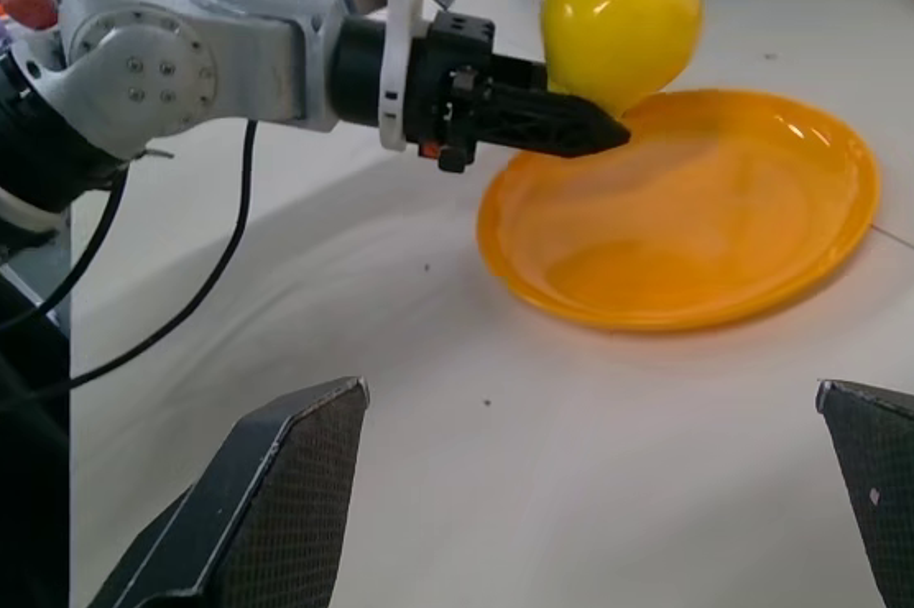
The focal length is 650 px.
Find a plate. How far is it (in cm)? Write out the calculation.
Location: (704, 206)
Endpoints: (479, 211), (877, 211)
Size in the image = 877 − 479 = 398 px
True size ≈ 18.5 cm
Distance from the camera = focal length × true size ÷ size in the image = 650 × 18.5 ÷ 398 = 30.2 cm
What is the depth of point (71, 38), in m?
0.251
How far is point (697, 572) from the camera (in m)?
0.206
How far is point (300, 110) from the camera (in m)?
0.300
